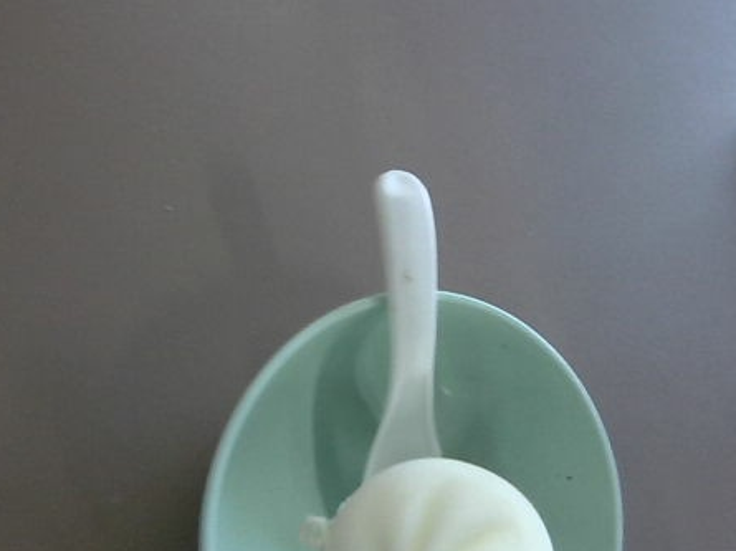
Am I right that the point at (118, 488) is closer to the camera than the point at (401, 67), or not?
Answer: yes
What is the distance between the camera and the point at (639, 421)? No need to be exact.
Answer: 32 cm
Find the distance between the point at (5, 225) and the camera. No need to be exact.
Answer: 25 cm
what's the real distance the point at (401, 67) to the point at (639, 421)
No need to be exact.
Answer: 18 cm
Let me check the distance from the point at (5, 225) to the point at (303, 123). No need to be exact.
Answer: 11 cm
